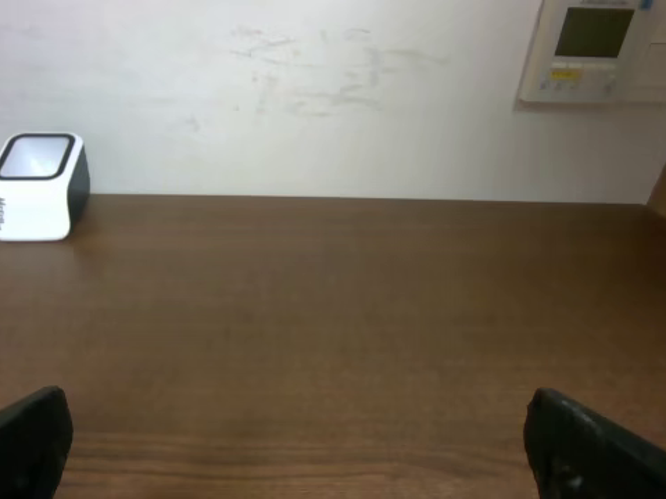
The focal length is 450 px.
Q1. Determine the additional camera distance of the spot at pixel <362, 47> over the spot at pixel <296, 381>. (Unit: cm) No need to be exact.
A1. 22 centimetres.

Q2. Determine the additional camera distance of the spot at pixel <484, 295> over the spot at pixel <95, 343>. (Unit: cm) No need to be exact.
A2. 11 centimetres.

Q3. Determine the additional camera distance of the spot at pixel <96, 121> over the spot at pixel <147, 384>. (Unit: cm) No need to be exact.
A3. 23 centimetres.

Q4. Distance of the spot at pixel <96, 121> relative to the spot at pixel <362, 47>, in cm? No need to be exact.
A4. 35 centimetres.

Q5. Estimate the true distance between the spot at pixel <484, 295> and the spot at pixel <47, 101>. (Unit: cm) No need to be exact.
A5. 55 centimetres.

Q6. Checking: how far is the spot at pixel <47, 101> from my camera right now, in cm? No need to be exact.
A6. 52 centimetres.

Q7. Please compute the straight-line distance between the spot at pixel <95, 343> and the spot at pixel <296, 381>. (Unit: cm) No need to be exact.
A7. 16 centimetres.

